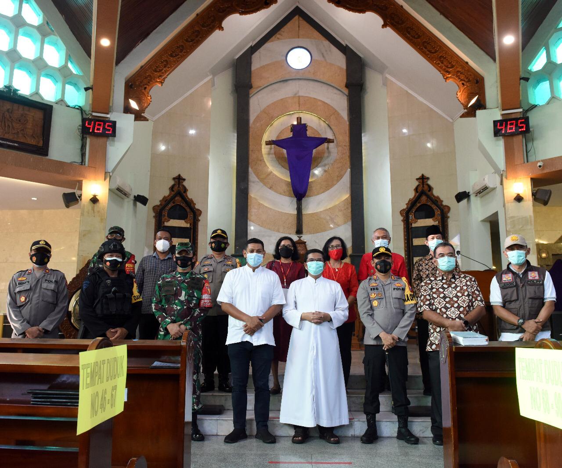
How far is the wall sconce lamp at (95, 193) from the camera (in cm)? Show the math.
Opposite edges: (96, 182), (94, 204)
Real span ≈ 29.7 cm
Apparent span = sqrt((96 - 94)^2 + (204 - 182)^2) = 22 px
Focal length ≈ 460 px
Distance from the camera = focal length * real span / apparent span = 460 * 29.7 / 22 = 621.0 cm
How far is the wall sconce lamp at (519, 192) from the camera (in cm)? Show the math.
Opposite edges: (518, 182), (518, 203)
Real span ≈ 27.3 cm
Apparent span = 203 - 182 = 21 px
Distance from the camera = focal length * real span / apparent span = 460 * 27.3 / 21 = 598.0 cm
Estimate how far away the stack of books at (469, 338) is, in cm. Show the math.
Opposite edges: (452, 338), (488, 338)
Real span ≈ 19.9 cm
Apparent span = 488 - 452 = 36 px
Distance from the camera = focal length * real span / apparent span = 460 * 19.9 / 36 = 254.3 cm
